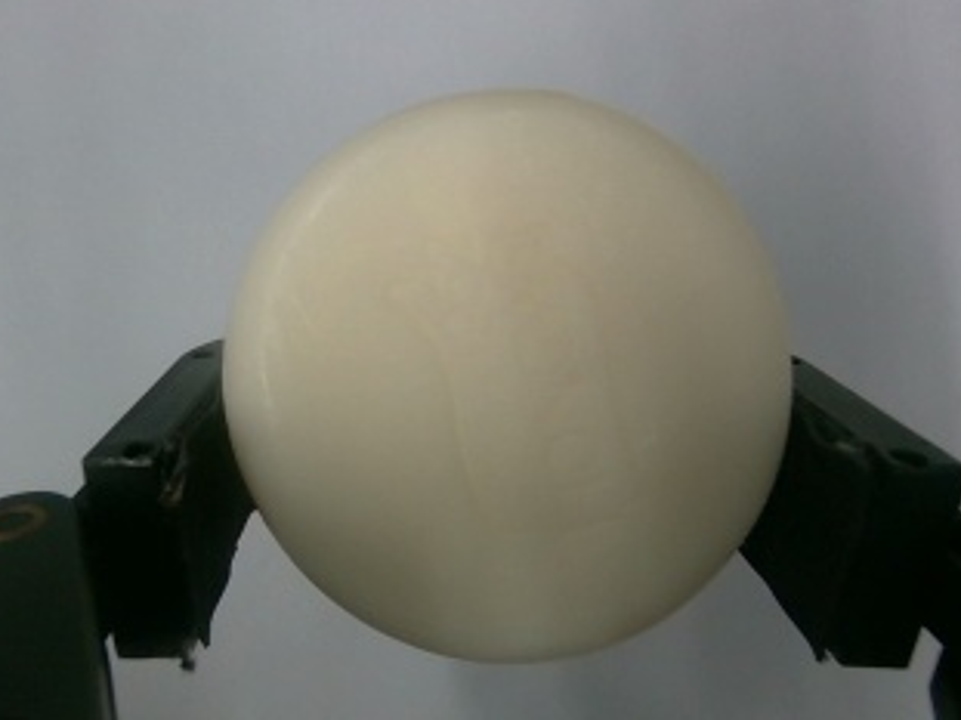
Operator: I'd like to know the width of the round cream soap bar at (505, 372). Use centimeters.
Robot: around 5.6cm
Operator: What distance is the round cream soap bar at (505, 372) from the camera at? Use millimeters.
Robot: around 61mm
